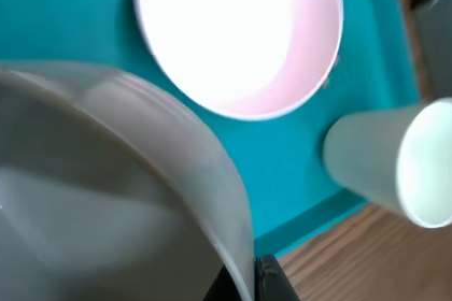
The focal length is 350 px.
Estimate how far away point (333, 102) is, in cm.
27.6
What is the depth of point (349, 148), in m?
0.241
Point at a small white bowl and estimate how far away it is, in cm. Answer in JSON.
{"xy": [241, 10], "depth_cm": 23.0}
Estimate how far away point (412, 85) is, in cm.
29.1
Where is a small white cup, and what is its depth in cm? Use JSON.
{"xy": [420, 170], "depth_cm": 24.3}
